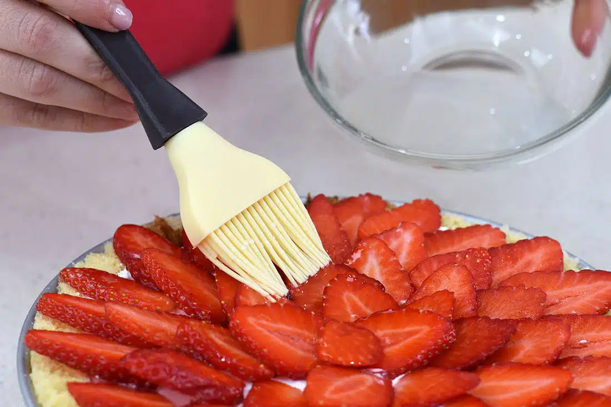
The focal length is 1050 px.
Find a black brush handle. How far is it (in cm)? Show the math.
Pixel: (145, 85)
Endpoints: (75, 21), (181, 130)
Apparent size = sqrt((181 - 75)^2 + (130 - 21)^2) = 152 px
Physical size: about 5.5 cm
Distance = focal length * physical size / apparent size = 1050 * 5.5 / 152 = 38.0 cm
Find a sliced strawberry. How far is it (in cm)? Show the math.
Pixel: (114, 289)
Endpoints: (59, 273), (175, 306)
Apparent size = sqrt((175 - 59)^2 + (306 - 273)^2) = 121 px
Physical size: about 4.5 cm
Distance = focal length * physical size / apparent size = 1050 * 4.5 / 121 = 39.0 cm
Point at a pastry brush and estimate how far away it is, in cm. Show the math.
Pixel: (218, 180)
Endpoints: (81, 24), (299, 283)
Apparent size = sqrt((299 - 81)^2 + (283 - 24)^2) = 339 px
Physical size: about 12.3 cm
Distance = focal length * physical size / apparent size = 1050 * 12.3 / 339 = 38.1 cm
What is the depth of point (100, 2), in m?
0.376
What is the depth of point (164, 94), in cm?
37.9
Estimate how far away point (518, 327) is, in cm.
37.7
